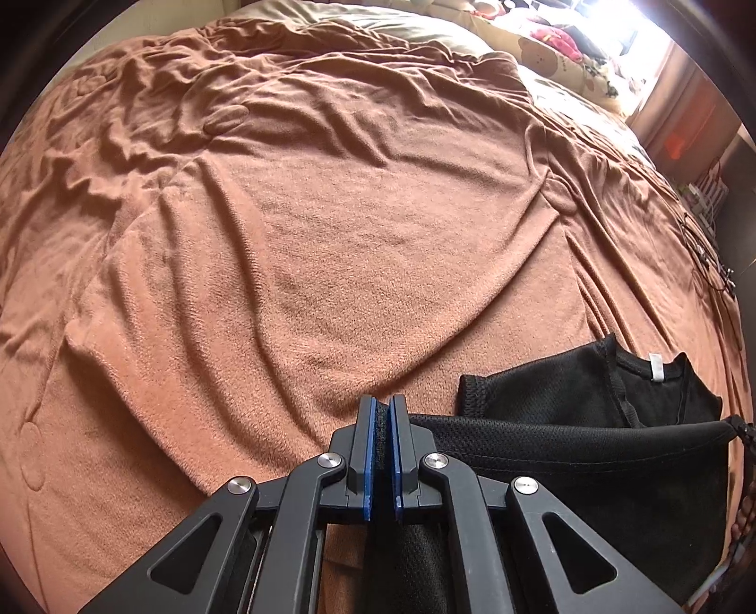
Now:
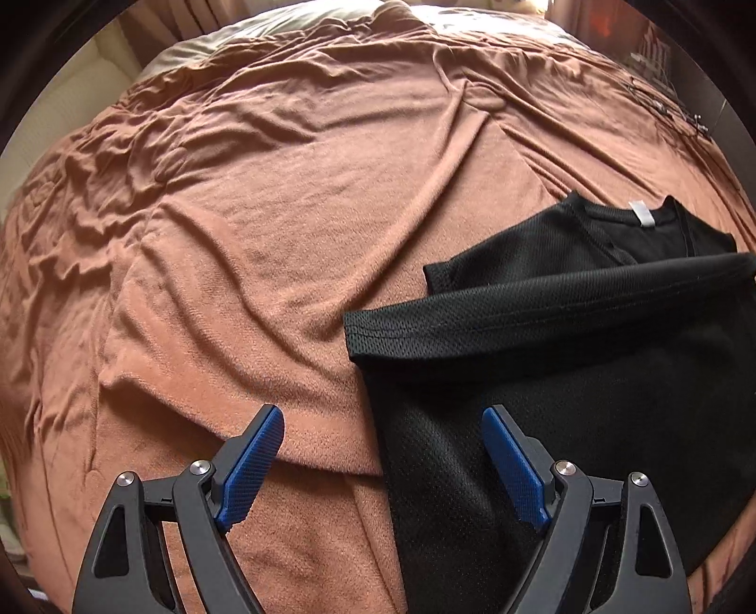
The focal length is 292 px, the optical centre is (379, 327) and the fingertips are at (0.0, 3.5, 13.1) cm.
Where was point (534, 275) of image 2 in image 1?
[555, 415]
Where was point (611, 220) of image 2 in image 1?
[631, 370]
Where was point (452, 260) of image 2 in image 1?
[491, 378]
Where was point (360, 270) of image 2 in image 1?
[396, 352]
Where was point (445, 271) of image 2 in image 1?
[483, 390]
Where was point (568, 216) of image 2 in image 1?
[600, 359]
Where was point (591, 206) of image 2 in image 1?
[620, 352]
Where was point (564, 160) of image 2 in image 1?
[609, 291]
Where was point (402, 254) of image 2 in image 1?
[444, 350]
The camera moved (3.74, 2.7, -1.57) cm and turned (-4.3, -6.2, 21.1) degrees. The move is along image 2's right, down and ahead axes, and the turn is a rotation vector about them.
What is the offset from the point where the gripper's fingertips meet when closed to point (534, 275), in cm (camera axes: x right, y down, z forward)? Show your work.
In image 1: (555, 415)
Lens distortion: too large to triangulate
Estimated depth ≈ 14.6 cm
Right of the camera ≈ 8.7 cm
Down from the camera ≈ -3.0 cm
Offset = (right, down, depth) - fingertips = (8.7, -3.0, 14.6) - (0.0, 3.5, 13.1) = (8.7, -6.5, 1.5) cm
Would closing now pinch that exact spot? no
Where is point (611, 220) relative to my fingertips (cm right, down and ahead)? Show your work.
In image 1: (631, 370)
Lens distortion: too large to triangulate
Estimated depth ≈ 15.9 cm
Right of the camera ≈ 17.8 cm
Down from the camera ≈ -8.2 cm
Offset = (right, down, depth) - fingertips = (17.8, -8.2, 15.9) - (0.0, 3.5, 13.1) = (17.8, -11.7, 2.8) cm
Would closing now pinch that exact spot? no
